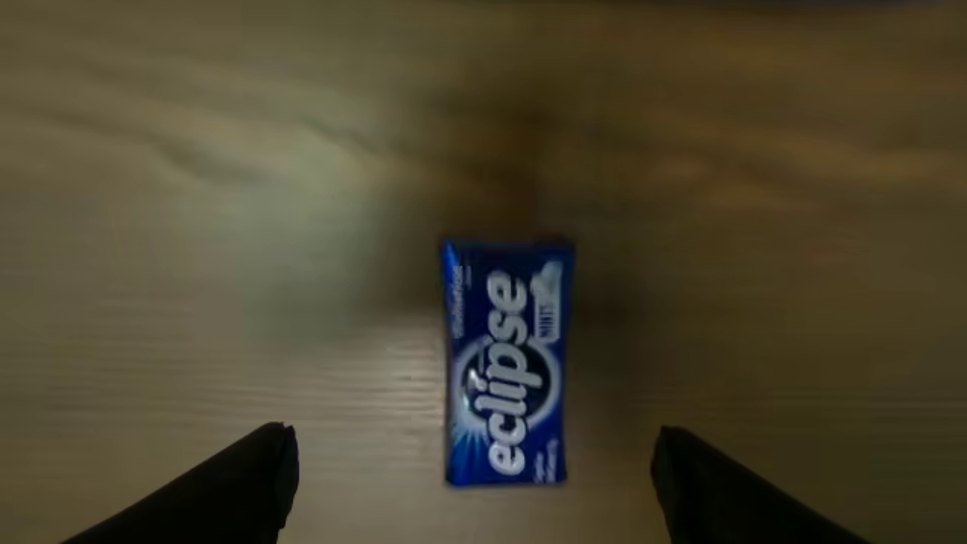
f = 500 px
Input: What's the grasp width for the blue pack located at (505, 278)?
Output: Approx. 3.2 cm
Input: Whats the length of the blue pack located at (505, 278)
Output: Approx. 7.1 cm
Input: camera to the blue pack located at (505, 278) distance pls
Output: Approx. 13.3 cm
